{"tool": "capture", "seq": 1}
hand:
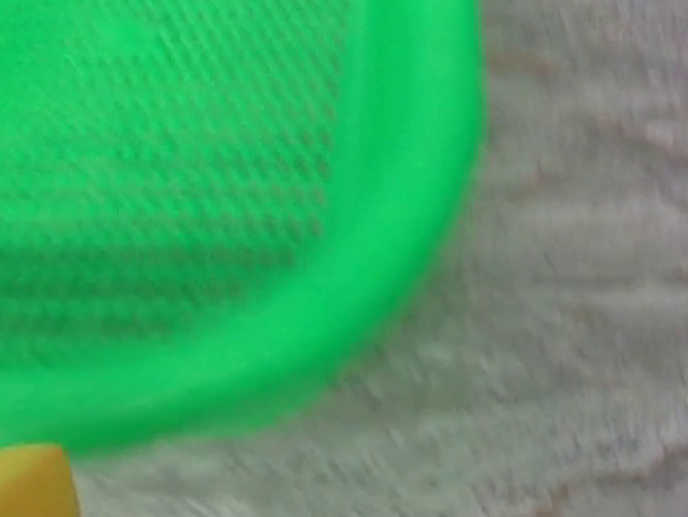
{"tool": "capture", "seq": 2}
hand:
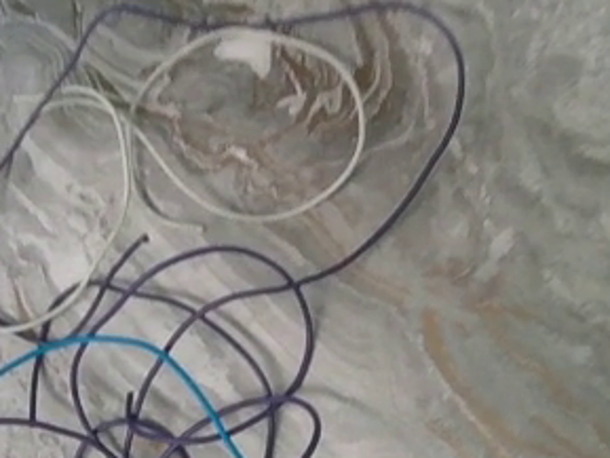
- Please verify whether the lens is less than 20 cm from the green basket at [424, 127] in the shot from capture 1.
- yes
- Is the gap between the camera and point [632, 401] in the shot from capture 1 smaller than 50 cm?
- yes
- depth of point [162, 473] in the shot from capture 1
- 21.5 cm
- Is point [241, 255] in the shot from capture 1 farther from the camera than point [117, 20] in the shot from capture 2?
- no
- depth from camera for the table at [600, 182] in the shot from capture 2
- 21.9 cm
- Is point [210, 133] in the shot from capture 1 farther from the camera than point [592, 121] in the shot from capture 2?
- yes
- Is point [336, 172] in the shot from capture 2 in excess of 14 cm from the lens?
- yes
